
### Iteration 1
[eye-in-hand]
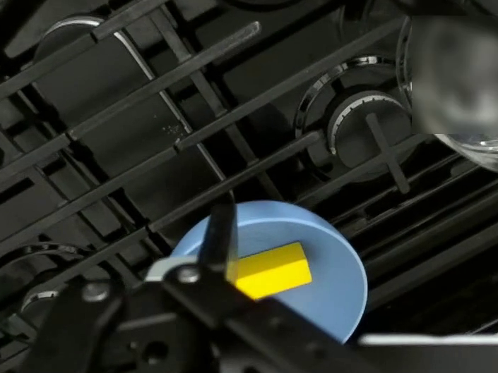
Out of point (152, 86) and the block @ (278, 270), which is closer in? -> point (152, 86)
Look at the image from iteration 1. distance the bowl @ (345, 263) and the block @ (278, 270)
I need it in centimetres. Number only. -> 5.8

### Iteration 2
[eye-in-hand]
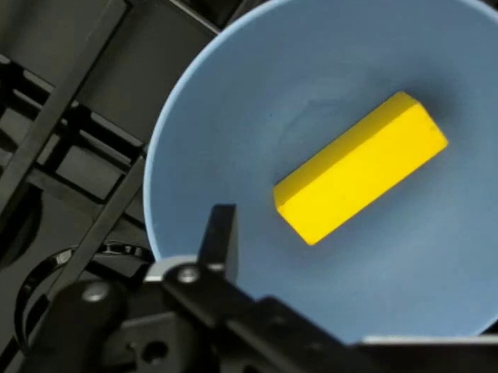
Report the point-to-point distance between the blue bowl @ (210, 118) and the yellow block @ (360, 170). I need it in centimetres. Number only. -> 7.3
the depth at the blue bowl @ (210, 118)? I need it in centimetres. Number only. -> 21.6

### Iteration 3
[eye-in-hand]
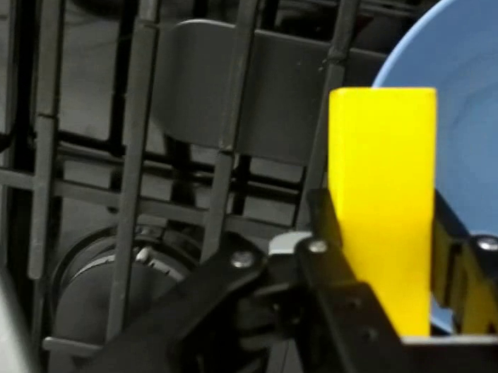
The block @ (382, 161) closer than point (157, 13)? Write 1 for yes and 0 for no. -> 1
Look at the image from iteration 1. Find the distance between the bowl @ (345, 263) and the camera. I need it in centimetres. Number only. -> 42.2
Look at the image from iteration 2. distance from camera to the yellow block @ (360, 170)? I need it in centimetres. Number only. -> 23.6
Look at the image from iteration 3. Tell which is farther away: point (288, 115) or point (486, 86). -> point (288, 115)
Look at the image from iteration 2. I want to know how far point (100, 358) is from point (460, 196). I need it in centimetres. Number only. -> 20.1
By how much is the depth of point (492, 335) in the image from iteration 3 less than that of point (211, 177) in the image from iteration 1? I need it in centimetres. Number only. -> 37.0
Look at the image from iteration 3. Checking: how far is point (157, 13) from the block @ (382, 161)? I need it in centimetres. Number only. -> 16.8
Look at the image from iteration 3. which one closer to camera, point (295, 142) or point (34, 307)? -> point (295, 142)
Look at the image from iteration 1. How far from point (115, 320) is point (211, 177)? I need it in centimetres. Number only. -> 36.5
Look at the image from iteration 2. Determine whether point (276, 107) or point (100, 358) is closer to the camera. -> point (100, 358)
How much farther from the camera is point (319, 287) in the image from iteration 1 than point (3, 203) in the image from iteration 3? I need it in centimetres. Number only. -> 9.4
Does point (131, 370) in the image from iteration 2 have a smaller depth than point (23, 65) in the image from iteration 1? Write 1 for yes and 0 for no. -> 1
